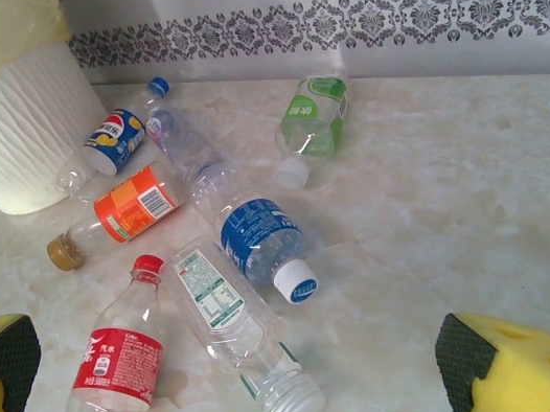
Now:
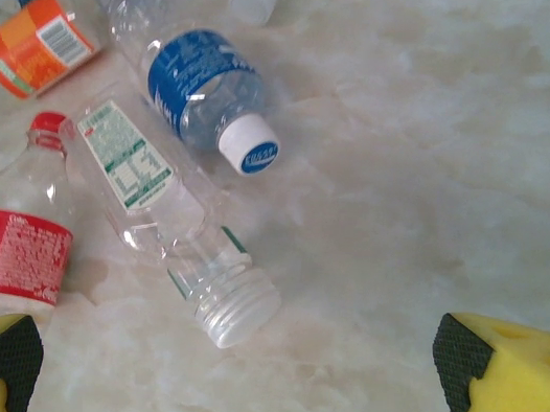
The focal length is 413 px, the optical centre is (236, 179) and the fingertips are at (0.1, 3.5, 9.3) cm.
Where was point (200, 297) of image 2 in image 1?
[265, 396]
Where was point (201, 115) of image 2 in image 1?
[260, 260]
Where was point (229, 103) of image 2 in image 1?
[280, 251]
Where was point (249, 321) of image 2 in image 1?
out of view
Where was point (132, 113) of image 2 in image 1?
[212, 259]
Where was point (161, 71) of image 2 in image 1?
[231, 228]
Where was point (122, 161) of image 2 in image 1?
[208, 294]
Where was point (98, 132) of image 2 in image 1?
[189, 272]
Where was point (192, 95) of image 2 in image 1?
[255, 246]
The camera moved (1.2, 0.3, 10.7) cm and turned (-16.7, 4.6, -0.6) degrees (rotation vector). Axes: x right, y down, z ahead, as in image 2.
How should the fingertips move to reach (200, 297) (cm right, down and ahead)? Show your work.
In image 1: (265, 396)
Lens distortion: small
Corrected for the turn = (265, 396) rotated by (16.7, -4.6, 0.6) degrees = (229, 259)
Disparity in y = 259 - 297 = -38 px
Pixels from centre = 259 - 179 = 80 px
Depth = (focal length · move down - pixels from centre · move ahead) / disparity = (413 · 0.3 - 80 · 10.7) / (-38) = (123.9 - 856) / (-38) = -732.1 / (-38) = 19.3 cm
Right of the camera = (x - centre x) · depth / focal length = (200 - 236) · 19.3 / 413 = -1.7 cm
Down from the camera = (y - centre y) · depth / focal length = (297 - 179) · 19.3 / 413 = 5.5 cm
From the fingertips = (right, down, depth) - fingertips = (-1.7, 5.5, 19.3) - (0.1, 3.5, 9.3) = (-1.8, 2.0, 10.0) cm
Between the fingers? no
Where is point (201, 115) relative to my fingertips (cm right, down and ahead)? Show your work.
In image 1: (260, 260)
Lens distortion: small
Corrected for the turn = (260, 260) rotated by (16.7, -4.6, 0.6) degrees = (226, 138)
Disparity in x = 226 - 201 = 25 px
Pixels from centre = 226 - 236 = -10 px
Depth = (focal length · move right - pixels from centre · move ahead) / disparity = (413 · 1.2 - (-10) · 10.7) / 25 = (495.6 - (-107)) / 25 = 602.6 / 25 = 24.1 cm
Right of the camera = (x - centre x) · depth / focal length = (201 - 236) · 24.1 / 413 = -2.0 cm
Down from the camera = (y - centre y) · depth / focal length = (115 - 179) · 24.1 / 413 = -3.7 cm
From the fingertips = (right, down, depth) - fingertips = (-2.0, -3.7, 24.1) - (0.1, 3.5, 9.3) = (-2.1, -7.2, 14.8) cm
Between the fingers? no
